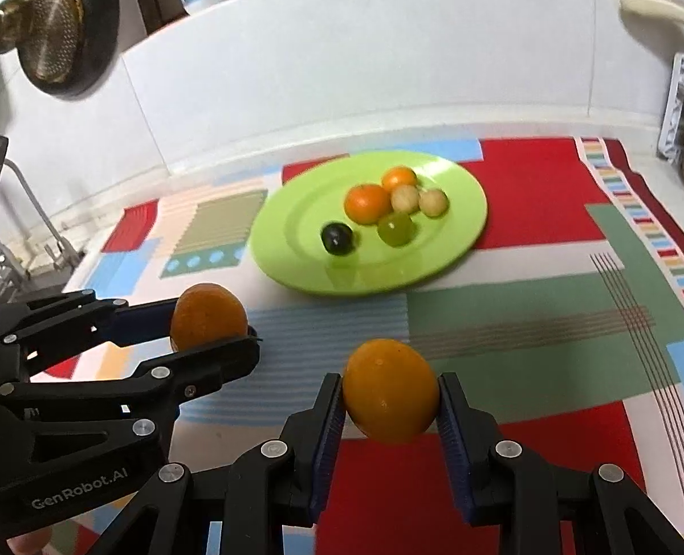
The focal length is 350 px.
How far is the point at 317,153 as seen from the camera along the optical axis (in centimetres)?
41.2

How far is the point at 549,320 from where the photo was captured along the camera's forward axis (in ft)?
0.679

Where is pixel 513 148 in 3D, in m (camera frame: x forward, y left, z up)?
(0.353, -0.195, 0.154)

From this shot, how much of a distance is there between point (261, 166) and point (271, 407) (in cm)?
31.6

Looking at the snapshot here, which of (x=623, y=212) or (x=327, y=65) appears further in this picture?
(x=327, y=65)

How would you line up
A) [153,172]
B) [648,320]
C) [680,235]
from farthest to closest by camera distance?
[153,172]
[680,235]
[648,320]

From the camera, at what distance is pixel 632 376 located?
159 mm

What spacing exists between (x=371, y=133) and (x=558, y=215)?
22.8cm

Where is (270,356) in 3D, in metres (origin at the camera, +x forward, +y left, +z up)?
(0.244, 0.052, -0.056)

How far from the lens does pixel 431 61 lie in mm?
328

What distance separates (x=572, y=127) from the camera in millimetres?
334

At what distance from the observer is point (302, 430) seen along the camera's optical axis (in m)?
0.086

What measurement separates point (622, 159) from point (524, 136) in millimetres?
133

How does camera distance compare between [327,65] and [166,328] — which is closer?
[166,328]

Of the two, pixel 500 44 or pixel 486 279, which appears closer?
pixel 486 279

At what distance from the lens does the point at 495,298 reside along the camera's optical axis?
0.232 m

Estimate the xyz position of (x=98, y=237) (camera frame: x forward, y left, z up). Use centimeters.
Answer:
(49.9, 42.6, 7.2)

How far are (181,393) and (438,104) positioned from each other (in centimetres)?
38.9

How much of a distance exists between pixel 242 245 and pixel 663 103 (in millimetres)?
575

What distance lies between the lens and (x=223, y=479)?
71 millimetres

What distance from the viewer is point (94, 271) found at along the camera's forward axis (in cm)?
39.2

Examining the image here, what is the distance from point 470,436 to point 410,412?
2.2 centimetres

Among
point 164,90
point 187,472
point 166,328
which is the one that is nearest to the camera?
point 187,472
